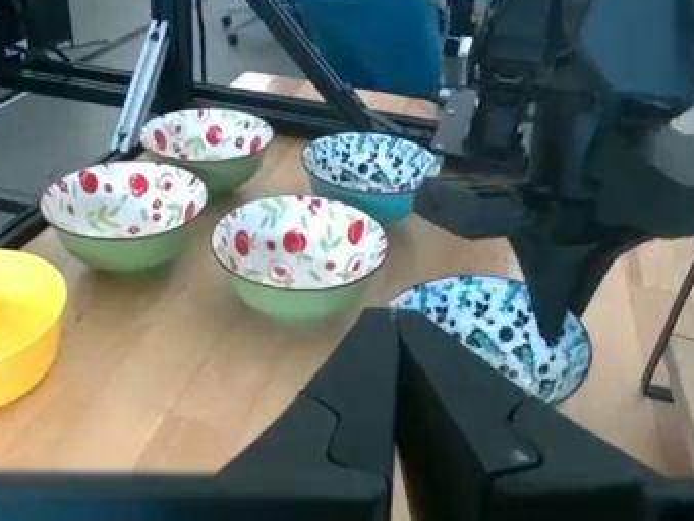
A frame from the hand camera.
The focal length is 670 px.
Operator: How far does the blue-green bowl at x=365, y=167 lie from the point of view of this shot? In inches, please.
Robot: 25.1 in.
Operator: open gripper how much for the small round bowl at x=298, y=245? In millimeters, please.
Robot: 117 mm.
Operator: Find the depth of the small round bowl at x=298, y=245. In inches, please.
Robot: 20.4 in.
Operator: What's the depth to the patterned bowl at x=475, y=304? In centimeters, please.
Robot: 43.0 cm.
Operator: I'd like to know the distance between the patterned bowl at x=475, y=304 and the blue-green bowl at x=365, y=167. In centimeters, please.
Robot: 24.3 cm.
